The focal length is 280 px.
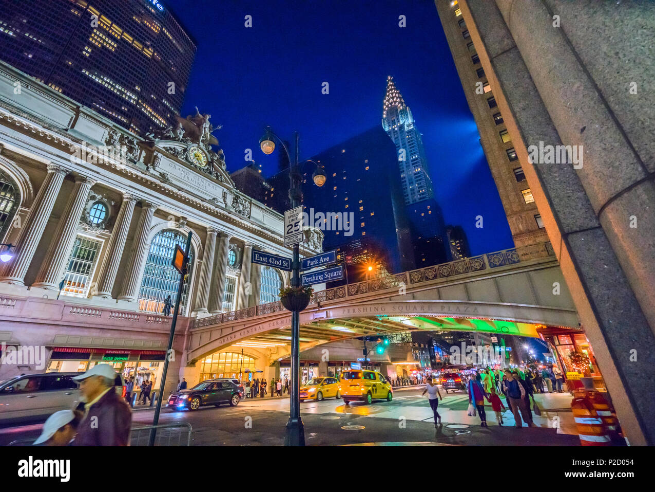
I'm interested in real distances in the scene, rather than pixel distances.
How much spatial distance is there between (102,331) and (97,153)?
16063 mm

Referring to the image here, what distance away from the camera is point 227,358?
3021cm

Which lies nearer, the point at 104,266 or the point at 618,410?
the point at 618,410

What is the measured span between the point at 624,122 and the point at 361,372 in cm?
1815

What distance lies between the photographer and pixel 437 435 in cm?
812

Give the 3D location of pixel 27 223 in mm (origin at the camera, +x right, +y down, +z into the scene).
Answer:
(-23030, -1731, 21543)

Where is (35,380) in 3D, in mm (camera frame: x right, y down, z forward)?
(-10818, 4952, 10369)

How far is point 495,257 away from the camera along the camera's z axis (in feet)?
42.3

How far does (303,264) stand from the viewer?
25.4 ft

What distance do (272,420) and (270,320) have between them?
9559 millimetres

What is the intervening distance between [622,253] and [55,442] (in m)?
5.69

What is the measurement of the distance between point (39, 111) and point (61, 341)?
64.7ft

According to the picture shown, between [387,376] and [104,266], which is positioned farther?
[387,376]

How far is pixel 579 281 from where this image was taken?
3190 millimetres

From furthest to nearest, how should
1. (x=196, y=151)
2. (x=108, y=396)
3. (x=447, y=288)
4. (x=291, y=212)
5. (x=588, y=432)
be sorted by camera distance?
(x=196, y=151) → (x=447, y=288) → (x=291, y=212) → (x=588, y=432) → (x=108, y=396)

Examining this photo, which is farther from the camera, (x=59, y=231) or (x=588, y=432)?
(x=59, y=231)

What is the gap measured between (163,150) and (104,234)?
11.3m

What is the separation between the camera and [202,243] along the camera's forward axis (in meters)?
33.4

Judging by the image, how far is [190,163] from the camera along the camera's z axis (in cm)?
3417

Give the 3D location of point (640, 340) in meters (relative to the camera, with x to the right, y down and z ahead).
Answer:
(3.07, 0.93, 2.79)

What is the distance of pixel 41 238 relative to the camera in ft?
73.3

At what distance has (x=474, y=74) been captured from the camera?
3093 centimetres

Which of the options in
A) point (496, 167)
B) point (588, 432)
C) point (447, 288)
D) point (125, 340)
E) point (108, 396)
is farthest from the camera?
point (496, 167)
